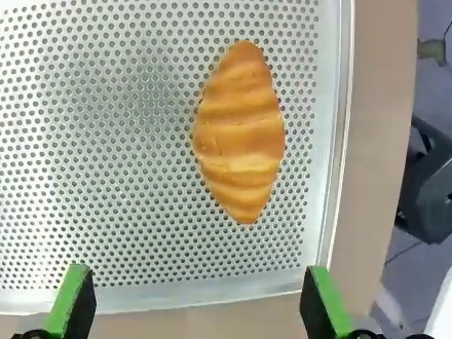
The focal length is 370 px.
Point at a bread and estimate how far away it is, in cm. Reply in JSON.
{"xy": [239, 122], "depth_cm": 26.1}
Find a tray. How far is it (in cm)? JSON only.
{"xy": [45, 89], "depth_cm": 27.5}
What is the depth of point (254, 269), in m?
0.359
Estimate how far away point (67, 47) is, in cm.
26.7
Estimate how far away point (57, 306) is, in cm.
10.8
